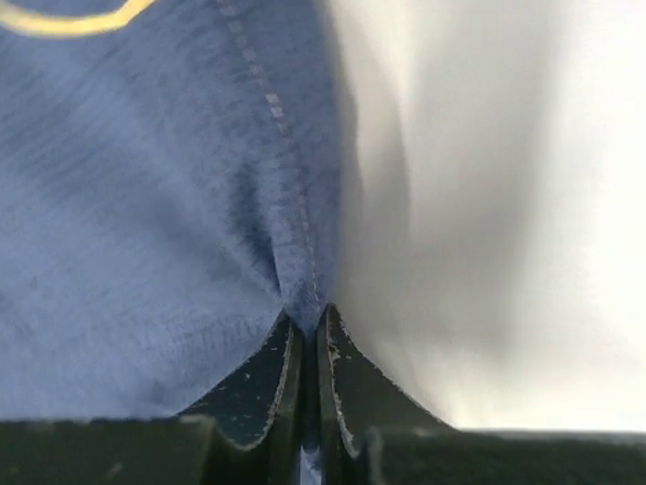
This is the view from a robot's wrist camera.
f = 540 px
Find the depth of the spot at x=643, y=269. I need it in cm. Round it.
11

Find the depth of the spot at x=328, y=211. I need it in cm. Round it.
13

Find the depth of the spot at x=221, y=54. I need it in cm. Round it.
12

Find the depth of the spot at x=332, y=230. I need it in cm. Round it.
13

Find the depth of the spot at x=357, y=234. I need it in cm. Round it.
13

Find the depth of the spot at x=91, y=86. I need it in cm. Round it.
14

